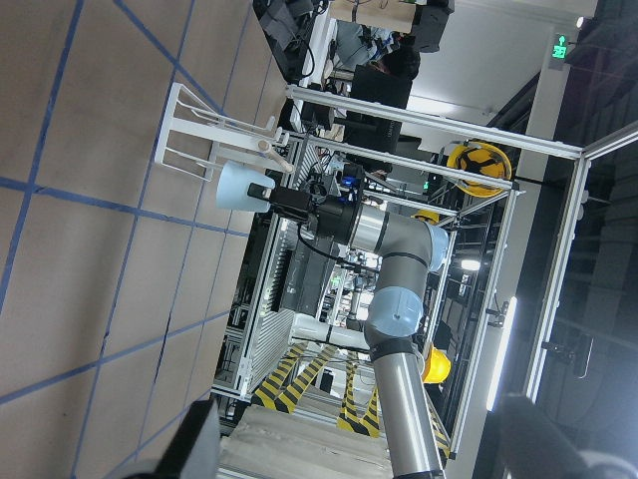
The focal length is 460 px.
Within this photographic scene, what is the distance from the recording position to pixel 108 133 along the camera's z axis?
2.076ft

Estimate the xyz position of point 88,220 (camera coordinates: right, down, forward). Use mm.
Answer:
(-322, -26, 630)

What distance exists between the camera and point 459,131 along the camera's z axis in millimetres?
1389

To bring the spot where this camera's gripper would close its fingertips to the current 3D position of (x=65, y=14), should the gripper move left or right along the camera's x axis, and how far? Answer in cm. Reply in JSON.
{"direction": "left", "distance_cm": 29.7}

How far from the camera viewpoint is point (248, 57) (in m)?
1.125

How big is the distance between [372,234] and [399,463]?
33.2cm

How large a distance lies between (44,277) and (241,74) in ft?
2.328

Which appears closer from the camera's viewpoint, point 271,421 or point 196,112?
point 196,112

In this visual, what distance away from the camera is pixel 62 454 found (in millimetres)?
682

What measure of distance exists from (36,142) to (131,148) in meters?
0.198

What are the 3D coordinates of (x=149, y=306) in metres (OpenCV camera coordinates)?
(-0.331, 0.129, 0.875)

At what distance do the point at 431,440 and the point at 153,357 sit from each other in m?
0.573

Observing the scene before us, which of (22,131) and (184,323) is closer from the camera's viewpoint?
(22,131)

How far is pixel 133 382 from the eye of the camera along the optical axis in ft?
2.858

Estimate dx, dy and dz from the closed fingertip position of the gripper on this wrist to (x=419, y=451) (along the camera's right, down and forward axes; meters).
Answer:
(0.121, 0.237, 0.480)

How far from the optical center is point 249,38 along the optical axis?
43.53 inches

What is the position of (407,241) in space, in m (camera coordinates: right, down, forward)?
(0.130, 0.005, 0.718)

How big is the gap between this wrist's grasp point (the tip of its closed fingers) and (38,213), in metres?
0.511

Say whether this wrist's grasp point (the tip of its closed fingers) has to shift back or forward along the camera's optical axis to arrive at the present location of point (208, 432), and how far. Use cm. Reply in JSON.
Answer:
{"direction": "back", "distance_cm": 2.7}

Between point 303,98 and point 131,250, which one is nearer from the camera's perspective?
point 131,250

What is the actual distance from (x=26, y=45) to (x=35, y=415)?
0.456m

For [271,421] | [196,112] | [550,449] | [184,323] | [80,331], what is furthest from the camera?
[271,421]

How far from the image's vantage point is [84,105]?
1.879 ft

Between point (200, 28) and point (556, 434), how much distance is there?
2.938ft

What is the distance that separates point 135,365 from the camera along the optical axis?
2.842 ft

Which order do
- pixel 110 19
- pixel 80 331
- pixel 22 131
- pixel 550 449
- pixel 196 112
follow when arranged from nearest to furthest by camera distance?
pixel 550 449
pixel 22 131
pixel 110 19
pixel 80 331
pixel 196 112

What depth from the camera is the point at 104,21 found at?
1.889 ft
